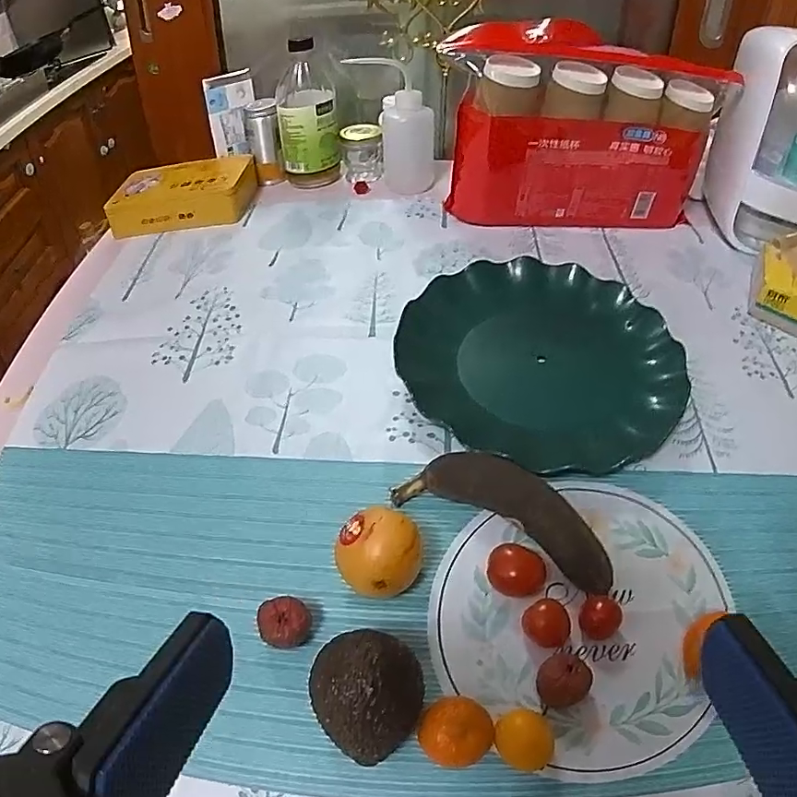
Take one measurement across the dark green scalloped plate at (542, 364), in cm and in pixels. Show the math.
True size ~ 24.2 cm
Edge pixels: (403, 311), (682, 415)
Size in the image = sqrt((682 - 403)**2 + (415 - 311)**2) = 298 px
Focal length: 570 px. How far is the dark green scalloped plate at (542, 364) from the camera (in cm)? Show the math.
Depth = focal length * true size / size in the image = 570 * 24.2 / 298 = 46.3 cm
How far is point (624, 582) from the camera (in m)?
0.358
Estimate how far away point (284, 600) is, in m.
0.315
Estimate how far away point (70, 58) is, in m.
1.284
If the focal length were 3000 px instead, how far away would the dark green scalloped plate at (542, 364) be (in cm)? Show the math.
Depth = focal length * true size / size in the image = 3000 * 24.2 / 298 = 243.6 cm
